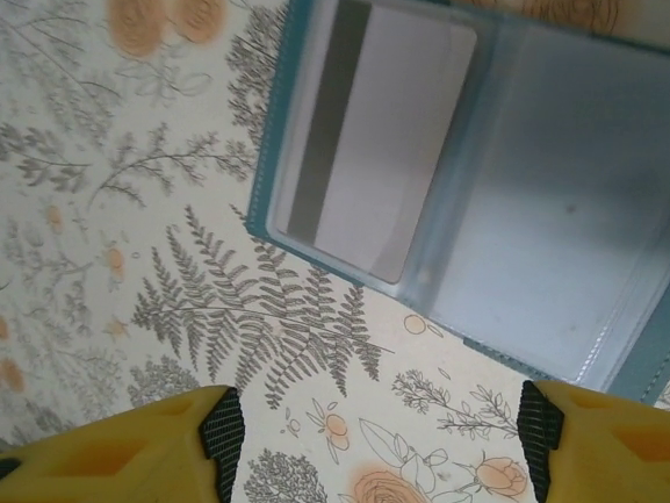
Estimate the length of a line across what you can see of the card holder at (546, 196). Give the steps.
Actual span ≈ 9.8 cm
Edges: (467, 337), (541, 24)
Span in the image = √((541 - 467)² + (337 - 24)²) = 322 px
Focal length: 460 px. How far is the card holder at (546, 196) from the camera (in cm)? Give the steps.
Distance from the camera = focal length · actual span / span in the image = 460 · 9.8 / 322 = 14.0 cm
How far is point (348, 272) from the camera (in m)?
0.169
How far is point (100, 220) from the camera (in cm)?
25.1
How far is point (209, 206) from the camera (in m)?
0.210
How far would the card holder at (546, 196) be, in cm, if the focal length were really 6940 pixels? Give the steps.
Distance from the camera = focal length · actual span / span in the image = 6940 · 9.8 / 322 = 211.2 cm
